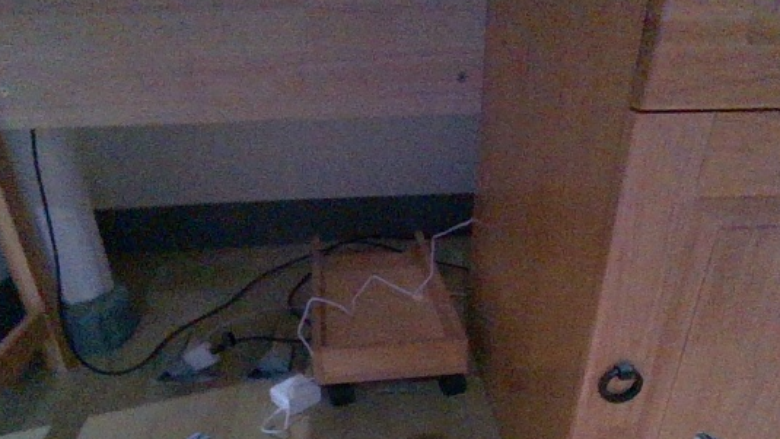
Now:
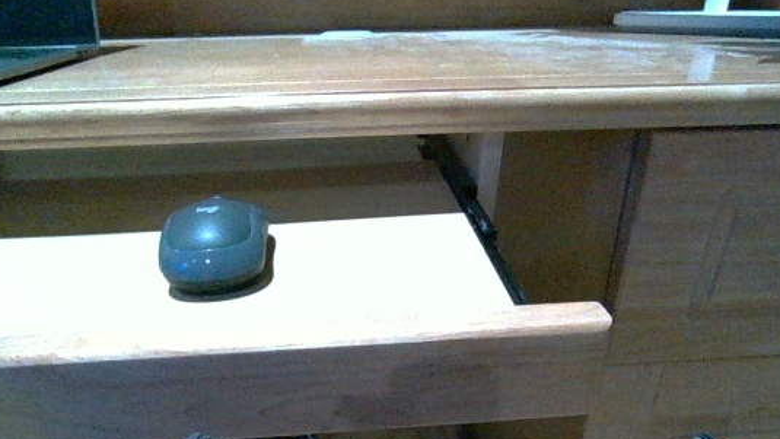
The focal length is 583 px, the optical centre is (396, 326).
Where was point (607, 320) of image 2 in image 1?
moved
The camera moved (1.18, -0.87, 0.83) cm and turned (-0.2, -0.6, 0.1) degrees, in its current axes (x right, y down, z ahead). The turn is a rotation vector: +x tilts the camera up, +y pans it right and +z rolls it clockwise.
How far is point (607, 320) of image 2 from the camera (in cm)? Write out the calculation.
Match in image 1: it moved, so can't triangulate
Estimated depth ≈ 23.5 cm
